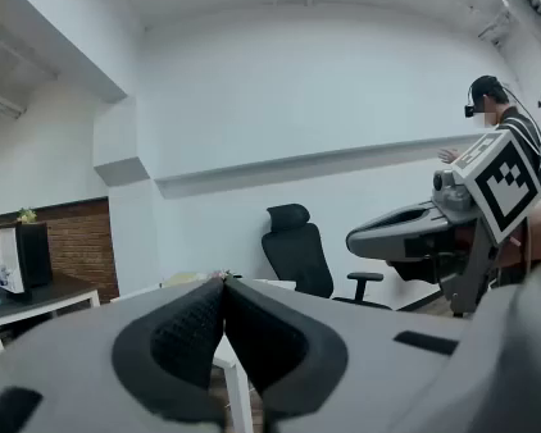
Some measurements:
For the log: distance between the point at (276, 255) and the point at (172, 173) (m)? Roughly is fine. Answer: 0.9
How far is it from the point at (337, 109) over to the point at (368, 87) (m)? Roughly is fine. Answer: 0.4
Report the depth value at the point at (368, 87). (Unit: m) Roughly is fine. Answer: 1.4
For this image, is the point at (276, 255) less than 2 meters away from the camera? Answer: Yes.
